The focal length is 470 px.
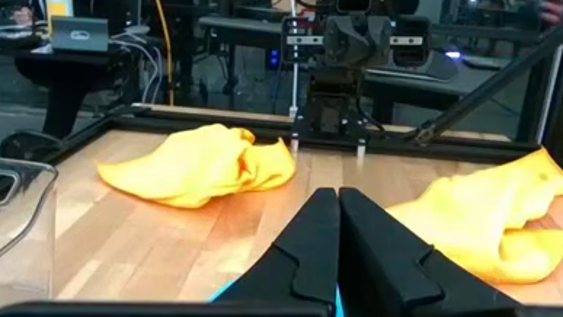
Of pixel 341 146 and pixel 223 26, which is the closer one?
pixel 341 146

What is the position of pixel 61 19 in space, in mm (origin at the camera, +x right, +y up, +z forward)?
(-946, 600, 2016)

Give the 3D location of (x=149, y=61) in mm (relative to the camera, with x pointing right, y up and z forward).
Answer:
(-689, 506, 2449)

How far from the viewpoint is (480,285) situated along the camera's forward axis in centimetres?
6.3

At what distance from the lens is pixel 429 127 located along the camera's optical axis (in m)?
0.763

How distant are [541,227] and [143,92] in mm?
2241

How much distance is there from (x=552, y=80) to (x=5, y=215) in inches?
30.51

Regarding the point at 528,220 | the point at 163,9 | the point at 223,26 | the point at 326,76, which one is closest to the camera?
the point at 528,220

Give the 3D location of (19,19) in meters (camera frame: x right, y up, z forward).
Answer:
(-1.374, 0.730, 2.458)

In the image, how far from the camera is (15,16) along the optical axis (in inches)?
96.75

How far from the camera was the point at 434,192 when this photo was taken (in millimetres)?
592

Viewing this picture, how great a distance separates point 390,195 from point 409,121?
1.734 ft

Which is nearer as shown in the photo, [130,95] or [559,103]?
[559,103]

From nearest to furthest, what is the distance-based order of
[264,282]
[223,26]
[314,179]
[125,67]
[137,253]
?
[264,282] < [137,253] < [314,179] < [223,26] < [125,67]

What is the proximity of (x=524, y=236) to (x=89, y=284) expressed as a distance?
0.444m

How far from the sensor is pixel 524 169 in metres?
0.674

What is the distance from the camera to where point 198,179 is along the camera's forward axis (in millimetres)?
575

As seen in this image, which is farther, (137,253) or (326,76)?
(326,76)

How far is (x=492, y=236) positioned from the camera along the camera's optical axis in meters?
0.476

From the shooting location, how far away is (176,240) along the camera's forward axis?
1.583 feet

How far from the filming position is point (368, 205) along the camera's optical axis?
0.093m

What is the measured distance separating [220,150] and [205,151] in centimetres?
2.1

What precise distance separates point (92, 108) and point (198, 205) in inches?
102.22
